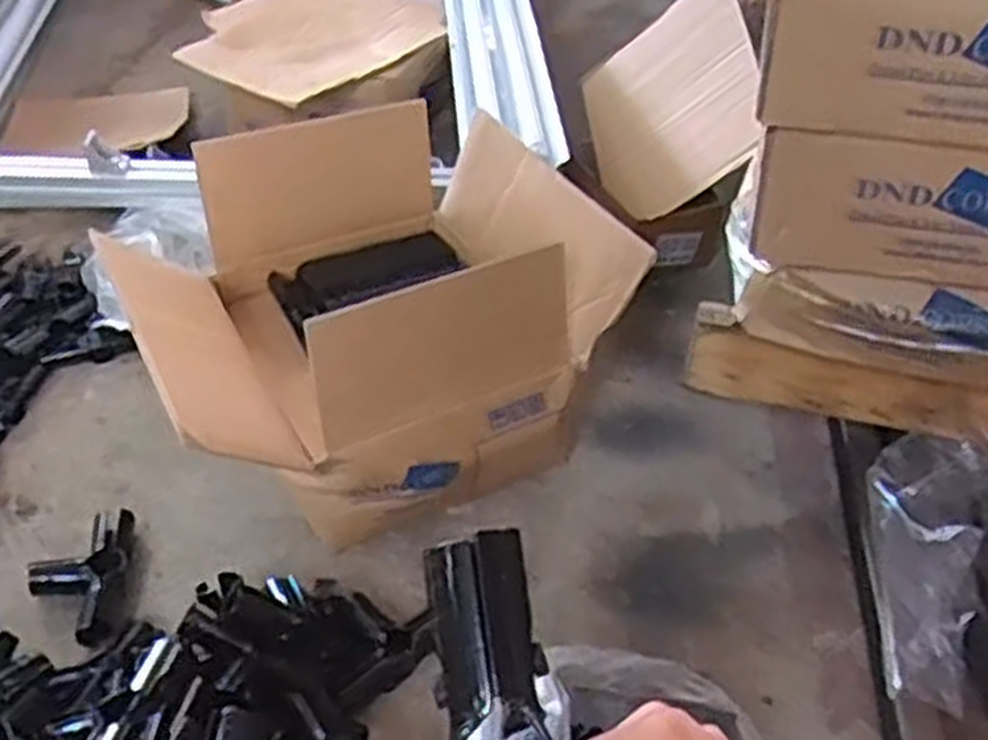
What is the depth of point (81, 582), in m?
0.904
